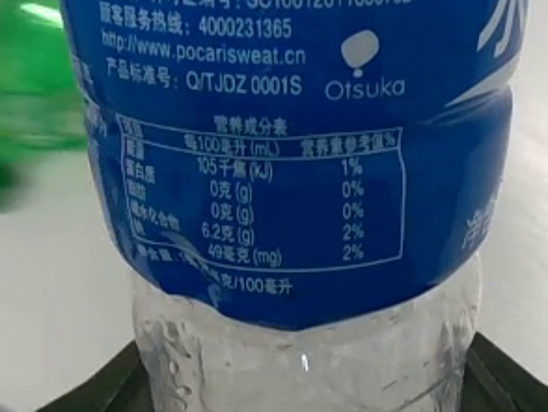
Prompt: Which sits in front relative to the camera, the surface at [81, 170] or the surface at [541, 107]? Return JSON.
Response: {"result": "surface at [541, 107]"}

Prompt: Can you tell if the surface at [51, 103] is more than 500 mm away from the camera? Return JSON.
Response: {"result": false}

Prompt: Is the surface at [79, 360] more remote from the camera than the surface at [10, 120]? Return JSON.
Response: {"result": true}

Prompt: Straight-line distance, the surface at [10, 120] to the surface at [71, 286] in mm? Return JSON.
Response: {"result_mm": 91}

Prompt: The surface at [71, 286] — depth in mm? Return JSON.
Response: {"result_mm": 363}

Prompt: How far does the surface at [79, 360] sit from the surface at [81, 170] in mm? Return JSON.
Response: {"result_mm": 93}

